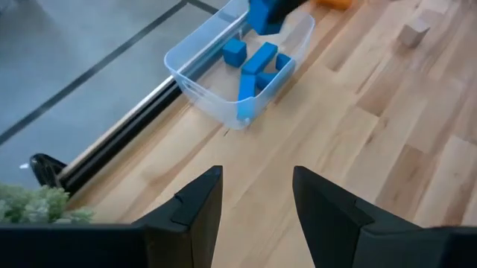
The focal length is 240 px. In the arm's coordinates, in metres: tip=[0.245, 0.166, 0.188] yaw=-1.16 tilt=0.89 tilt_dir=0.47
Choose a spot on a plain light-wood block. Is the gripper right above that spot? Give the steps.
Plain light-wood block: at (414, 30)
Where the gripper would land: (262, 240)
Offset right in the picture ≈ 0.266 m
Offset up in the picture ≈ 0.314 m
Picture right, in the arm's axes = (cos(yaw), sin(yaw)) = (cos(-1.16), sin(-1.16)) = (0.399, -0.917)
Picture up, in the arm's axes = (-sin(yaw), cos(yaw)) = (0.917, 0.399)
Move = offset right × picture right + offset up × picture up = 0.266 × (0.399, -0.917) + 0.314 × (0.917, 0.399) = (0.394, -0.119) m
Goal = tip + move = (0.245, 0.166) + (0.394, -0.119) = (0.639, 0.047) m
Distance to move = √(0.394² + (-0.119)²) = 0.412 m
Lined up (within 0.02 m)? 0.412 ≥ 0.02, so no
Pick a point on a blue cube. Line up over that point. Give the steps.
Blue cube: at (234, 49)
Where the gripper would land: (262, 240)
Offset right in the picture ≈ -0.033 m
Offset up in the picture ≈ 0.288 m
Picture right, in the arm's axes = (cos(yaw), sin(yaw)) = (cos(-1.16), sin(-1.16)) = (0.399, -0.917)
Picture up, in the arm's axes = (-sin(yaw), cos(yaw)) = (0.917, 0.399)
Move = offset right × picture right + offset up × picture up = -0.033 × (0.399, -0.917) + 0.288 × (0.917, 0.399) = (0.251, 0.145) m
Goal = tip + move = (0.245, 0.166) + (0.251, 0.145) = (0.496, 0.311) m
Distance to move = √(0.251² + 0.145²) = 0.290 m
Already lined up (within 0.02 m)? 0.290 ≥ 0.02, so no
